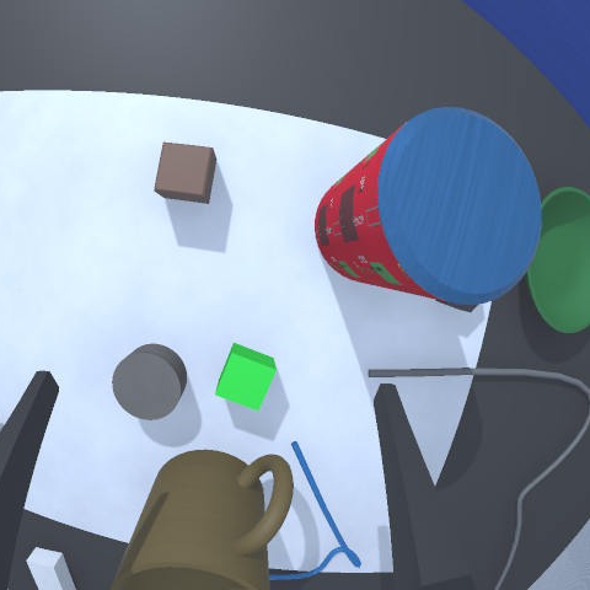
<question>What's the horizontal offset of the mug from the tool tip in this view? Give it in centimetres. Tell me briefly.</question>
<answer>0.6 centimeters to the left or so.</answer>
<question>How far apart sideways are the gripper tips and the cube at pixel x=186, y=172, and in what direction? Give it in centimetres. Tell me briefly.</question>
<answer>That's 2.4 centimeters to the left.</answer>
<question>Where does the can at pixel x=435, y=212 sit, left or right, with respect to the gripper? Tell me briefly.</question>
<answer>Right.</answer>
